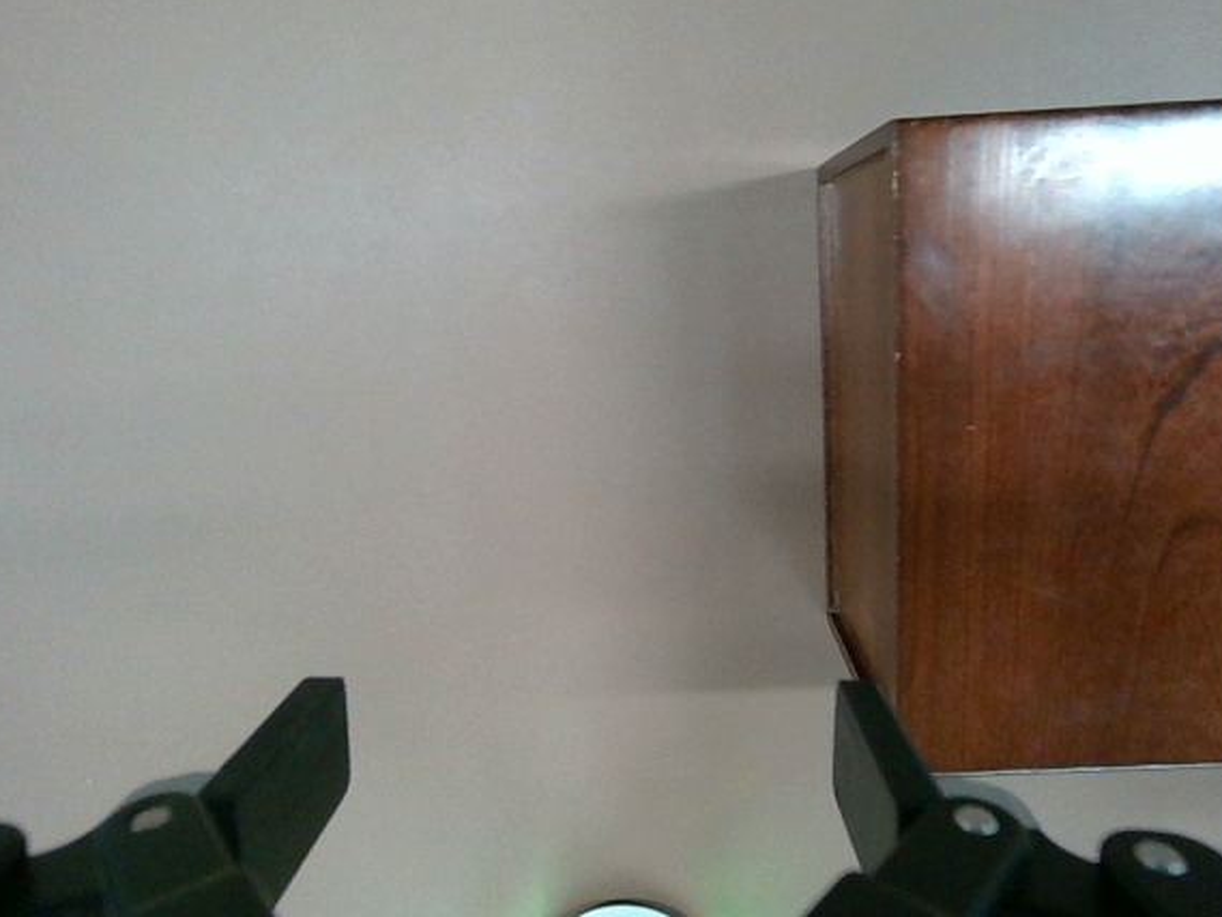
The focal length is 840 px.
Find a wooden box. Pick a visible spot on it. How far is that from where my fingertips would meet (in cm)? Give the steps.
Where the fingertips would meet: pixel (590, 725), depth ≈ 16.4 cm
Wooden box: pixel (1072, 299), depth ≈ 40.2 cm
Forward = object depth - fingertip depth = 40.2 - 16.4 = 23.8 cm
Right of the fingertips ≈ 21.9 cm
Down from the fingertips ≈ -11.6 cm
Straight-line distance = √(forward² + right² + down²) = √(23.8² + 21.9² + (-11.6)²) = 34.4 cm
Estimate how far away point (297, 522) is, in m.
0.655
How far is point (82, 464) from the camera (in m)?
0.653
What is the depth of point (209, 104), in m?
0.604
